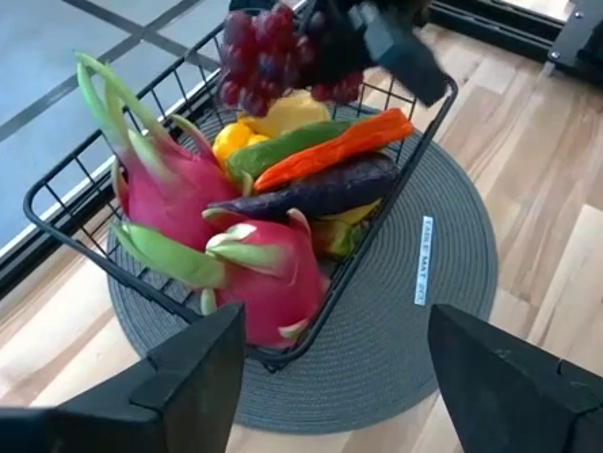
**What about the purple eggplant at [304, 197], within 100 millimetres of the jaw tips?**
no

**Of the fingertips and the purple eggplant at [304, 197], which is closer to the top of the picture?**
the purple eggplant at [304, 197]

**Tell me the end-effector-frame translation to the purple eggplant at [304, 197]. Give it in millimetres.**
left: 12; down: 22; forward: 229

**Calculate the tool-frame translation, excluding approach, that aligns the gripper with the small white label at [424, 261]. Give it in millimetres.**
right: 99; down: 94

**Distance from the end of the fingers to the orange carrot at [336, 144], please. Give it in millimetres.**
263

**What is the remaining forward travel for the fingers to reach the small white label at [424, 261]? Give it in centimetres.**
28.2

